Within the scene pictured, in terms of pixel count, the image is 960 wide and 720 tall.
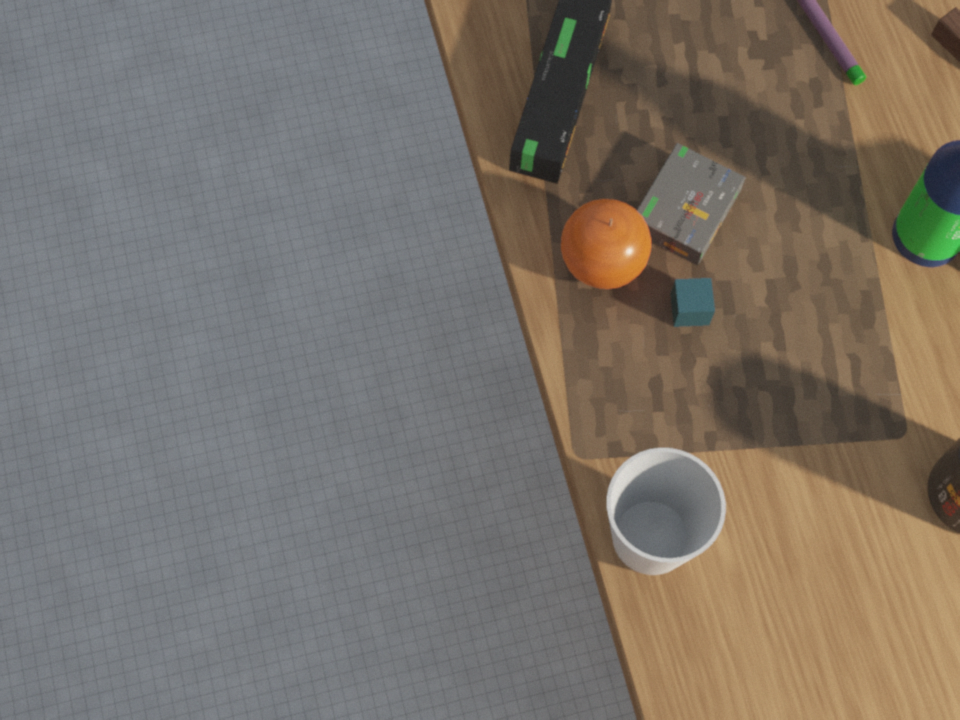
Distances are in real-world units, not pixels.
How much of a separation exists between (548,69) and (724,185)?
188 millimetres

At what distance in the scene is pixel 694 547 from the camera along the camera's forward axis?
1.252 meters

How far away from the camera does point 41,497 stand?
196.5 centimetres

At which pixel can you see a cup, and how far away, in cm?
[663,509], 130.3 cm

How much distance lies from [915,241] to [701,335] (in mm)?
202

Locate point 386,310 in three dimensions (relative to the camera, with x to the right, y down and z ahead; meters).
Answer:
(-0.122, -0.065, 2.069)

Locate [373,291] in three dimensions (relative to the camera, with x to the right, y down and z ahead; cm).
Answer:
(-14.0, -9.0, 207.9)

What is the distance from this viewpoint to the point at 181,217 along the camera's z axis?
2113mm

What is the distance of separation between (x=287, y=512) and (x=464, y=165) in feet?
1.758

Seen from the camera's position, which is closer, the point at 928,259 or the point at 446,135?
the point at 928,259

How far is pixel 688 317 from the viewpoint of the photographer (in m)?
1.350

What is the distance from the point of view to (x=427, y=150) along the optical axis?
2159mm

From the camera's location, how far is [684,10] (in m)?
1.489

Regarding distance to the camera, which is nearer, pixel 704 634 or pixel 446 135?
pixel 704 634

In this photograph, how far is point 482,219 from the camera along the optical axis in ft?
6.962

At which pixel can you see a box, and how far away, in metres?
[559,89], 1.407 metres

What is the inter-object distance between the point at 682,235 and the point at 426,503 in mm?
709

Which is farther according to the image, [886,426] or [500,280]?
[500,280]

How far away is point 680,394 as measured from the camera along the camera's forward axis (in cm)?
134.5
